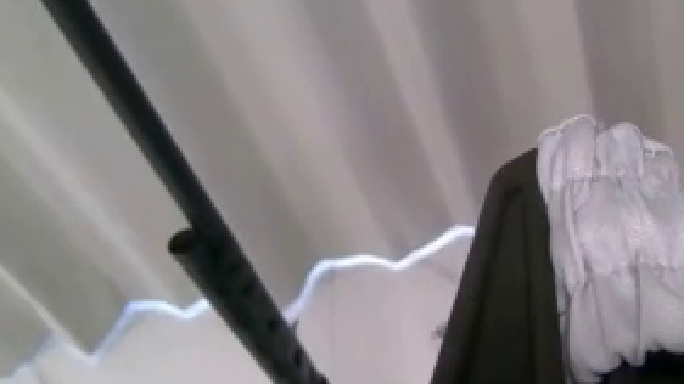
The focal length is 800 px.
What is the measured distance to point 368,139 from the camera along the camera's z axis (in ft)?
4.342

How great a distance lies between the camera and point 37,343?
1.630 meters

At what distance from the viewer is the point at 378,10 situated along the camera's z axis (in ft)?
3.836

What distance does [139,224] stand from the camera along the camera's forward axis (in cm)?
145.4

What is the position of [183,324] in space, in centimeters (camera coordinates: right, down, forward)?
(-29.1, 25.4, 158.2)

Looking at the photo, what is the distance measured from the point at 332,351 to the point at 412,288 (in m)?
0.182

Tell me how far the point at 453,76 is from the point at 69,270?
0.783m

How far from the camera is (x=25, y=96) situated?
4.173 feet

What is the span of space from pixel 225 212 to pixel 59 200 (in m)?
0.278

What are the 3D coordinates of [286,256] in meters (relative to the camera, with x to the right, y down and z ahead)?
(-0.095, 0.118, 1.480)

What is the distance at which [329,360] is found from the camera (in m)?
1.399

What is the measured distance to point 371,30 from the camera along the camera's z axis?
1195 millimetres

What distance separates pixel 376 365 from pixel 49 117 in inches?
25.40

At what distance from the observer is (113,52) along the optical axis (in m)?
0.516

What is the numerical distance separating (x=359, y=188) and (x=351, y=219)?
0.082 m

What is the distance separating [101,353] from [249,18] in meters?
0.762

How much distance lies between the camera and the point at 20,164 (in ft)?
4.501

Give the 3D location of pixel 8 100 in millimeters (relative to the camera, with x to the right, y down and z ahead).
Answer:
(-484, -135, 1280)
